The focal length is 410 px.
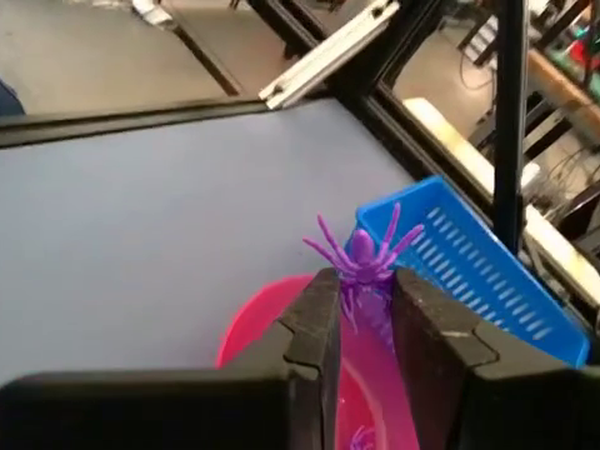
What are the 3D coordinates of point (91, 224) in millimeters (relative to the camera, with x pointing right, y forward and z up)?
(-109, 218, 0)

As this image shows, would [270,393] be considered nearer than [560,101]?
Yes

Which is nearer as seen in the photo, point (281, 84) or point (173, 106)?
point (173, 106)

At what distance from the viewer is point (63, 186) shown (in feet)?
0.734

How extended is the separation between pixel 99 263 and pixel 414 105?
47.3 centimetres

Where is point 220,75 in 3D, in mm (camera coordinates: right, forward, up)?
(-354, 1841, 671)

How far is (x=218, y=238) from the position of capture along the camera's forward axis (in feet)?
0.824

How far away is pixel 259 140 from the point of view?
1.096ft

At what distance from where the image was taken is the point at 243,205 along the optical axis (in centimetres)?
27.9

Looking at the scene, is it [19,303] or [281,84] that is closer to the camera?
[19,303]

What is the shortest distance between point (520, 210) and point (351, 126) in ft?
0.599

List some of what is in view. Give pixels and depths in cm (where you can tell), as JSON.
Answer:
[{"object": "pink bowl", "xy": [261, 328]}, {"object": "purple spider trinket", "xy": [360, 254]}, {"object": "blue basket", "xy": [485, 268], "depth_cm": 29.4}]

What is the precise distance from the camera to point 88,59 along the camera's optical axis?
59.07 inches

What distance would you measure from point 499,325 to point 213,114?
0.271m

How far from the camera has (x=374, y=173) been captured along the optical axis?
0.386m

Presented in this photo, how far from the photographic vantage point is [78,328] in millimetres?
183

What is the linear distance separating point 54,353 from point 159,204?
0.328ft

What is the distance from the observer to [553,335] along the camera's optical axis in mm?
273
